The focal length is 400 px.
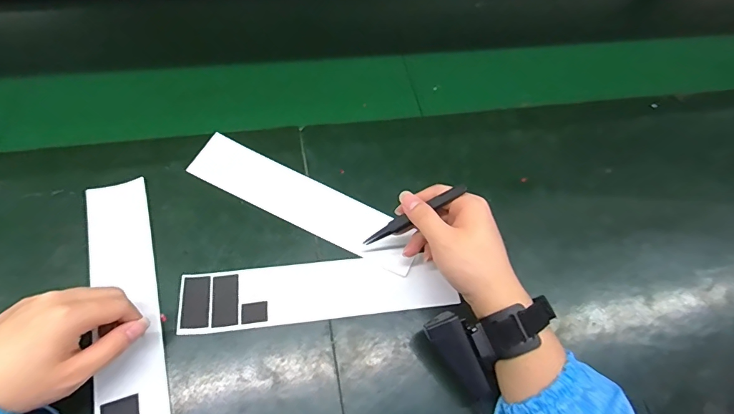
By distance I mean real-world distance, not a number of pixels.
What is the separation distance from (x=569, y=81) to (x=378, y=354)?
460 mm

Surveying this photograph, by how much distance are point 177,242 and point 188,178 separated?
0.077m

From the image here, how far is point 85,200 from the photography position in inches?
16.59

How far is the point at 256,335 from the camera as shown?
0.372m

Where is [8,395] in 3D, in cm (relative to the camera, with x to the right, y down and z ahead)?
(-23.8, 12.6, 26.8)

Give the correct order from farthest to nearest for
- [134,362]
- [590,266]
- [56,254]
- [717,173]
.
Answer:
1. [717,173]
2. [590,266]
3. [56,254]
4. [134,362]

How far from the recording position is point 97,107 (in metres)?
0.499

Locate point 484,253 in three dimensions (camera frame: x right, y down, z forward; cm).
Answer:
(9.7, 3.8, 33.3)

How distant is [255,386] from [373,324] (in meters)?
0.117

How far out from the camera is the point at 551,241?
44.3 centimetres

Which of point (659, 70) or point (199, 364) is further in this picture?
point (659, 70)

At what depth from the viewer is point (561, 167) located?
1.610ft

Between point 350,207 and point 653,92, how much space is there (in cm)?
46.9

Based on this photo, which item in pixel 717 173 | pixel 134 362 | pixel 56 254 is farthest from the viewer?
pixel 717 173

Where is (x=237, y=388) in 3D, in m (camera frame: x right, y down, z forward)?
(-0.112, 0.157, 0.349)

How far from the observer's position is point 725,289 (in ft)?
1.373

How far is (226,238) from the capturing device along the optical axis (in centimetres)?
41.9

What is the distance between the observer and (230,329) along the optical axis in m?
0.373

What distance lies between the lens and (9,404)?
26.9 centimetres

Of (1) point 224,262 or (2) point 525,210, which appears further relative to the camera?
(2) point 525,210

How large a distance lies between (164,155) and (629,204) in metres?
0.540

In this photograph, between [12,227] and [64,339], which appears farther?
[12,227]

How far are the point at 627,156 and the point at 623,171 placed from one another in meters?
0.025
